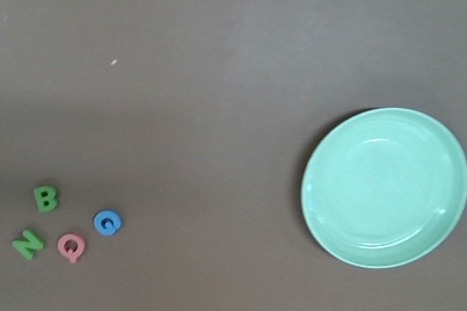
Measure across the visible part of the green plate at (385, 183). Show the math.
Physical size ≈ 19.6 cm
Edges: (385, 108), (385, 267)
Apparent size = 267 - 108 = 159 px
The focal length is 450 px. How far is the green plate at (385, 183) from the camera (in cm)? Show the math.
Depth = focal length · physical size / apparent size = 450 · 19.6 / 159 = 55.5 cm
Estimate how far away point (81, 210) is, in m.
0.562
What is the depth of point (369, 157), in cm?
54.3
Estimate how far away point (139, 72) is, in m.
0.525
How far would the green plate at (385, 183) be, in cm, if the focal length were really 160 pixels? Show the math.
Depth = focal length · physical size / apparent size = 160 · 19.6 / 159 = 19.7 cm
